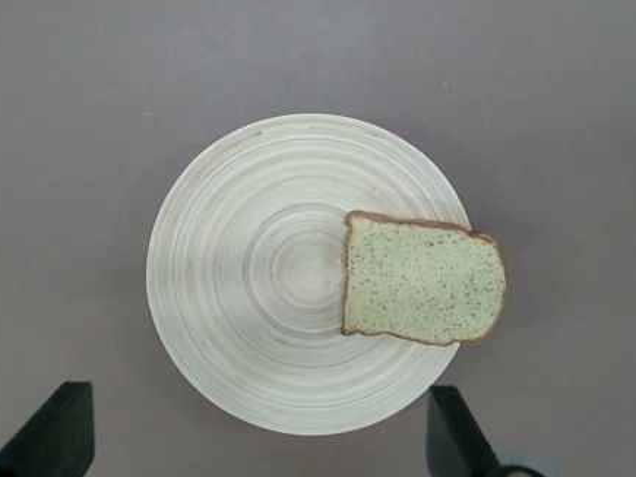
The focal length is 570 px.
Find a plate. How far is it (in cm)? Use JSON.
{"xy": [246, 252], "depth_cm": 53.9}
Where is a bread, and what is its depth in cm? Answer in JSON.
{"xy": [426, 281], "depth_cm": 50.4}
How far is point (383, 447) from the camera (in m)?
0.570
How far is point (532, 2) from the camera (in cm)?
52.3
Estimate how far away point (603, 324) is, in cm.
55.2
